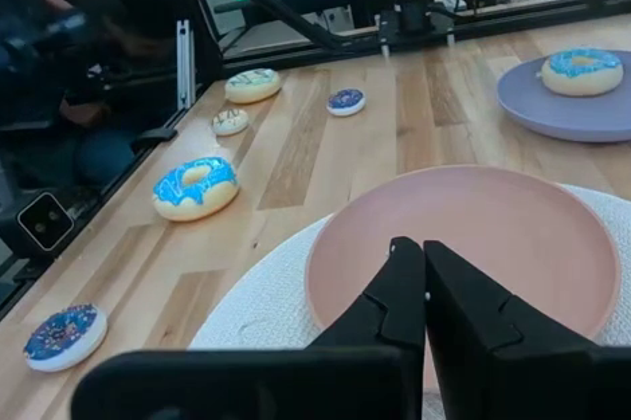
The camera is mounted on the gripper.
**Question:** Is the mini blue sprinkled donut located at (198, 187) too wide to be grasped by fingers that can open only to 30 mm?
1. Yes 2. No
**Answer:** 1. Yes

**Question:** Horizontally speaking, does the mini blue sprinkled donut need to move left or right to be in the middle of the image?
1. right 2. left
**Answer:** 1. right

